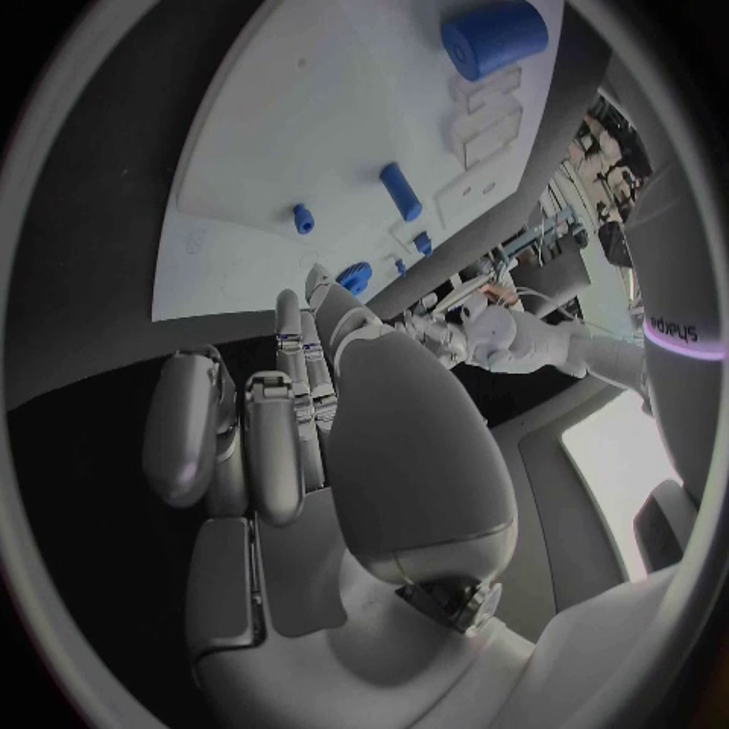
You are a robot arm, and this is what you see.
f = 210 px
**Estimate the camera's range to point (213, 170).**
0.074 meters

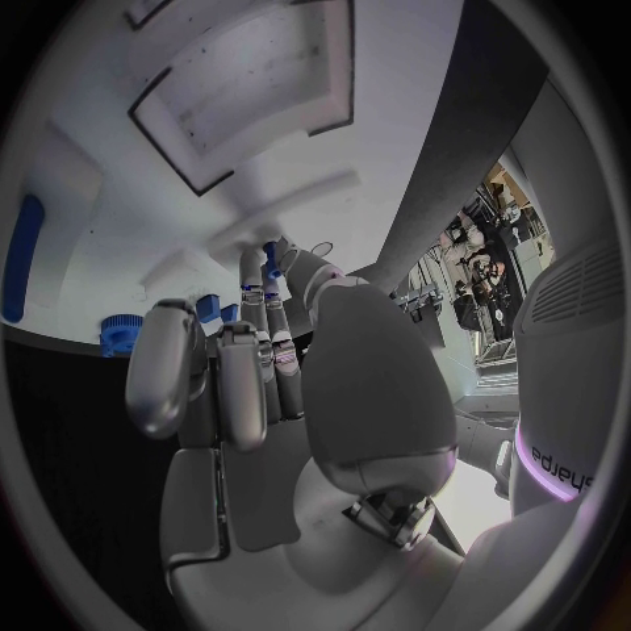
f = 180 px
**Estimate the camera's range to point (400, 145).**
0.085 meters

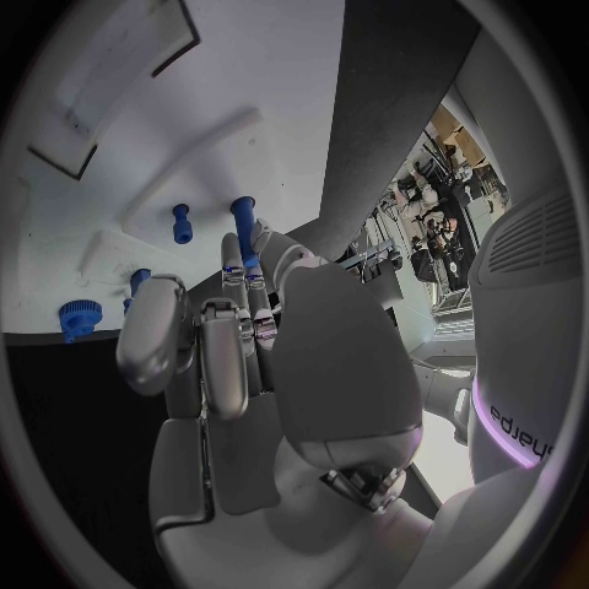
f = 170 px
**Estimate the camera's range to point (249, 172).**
0.105 meters

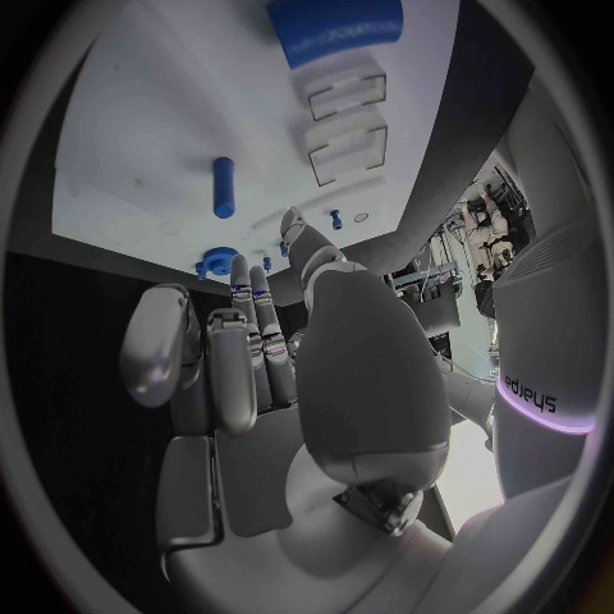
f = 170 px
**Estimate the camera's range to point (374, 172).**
0.162 meters

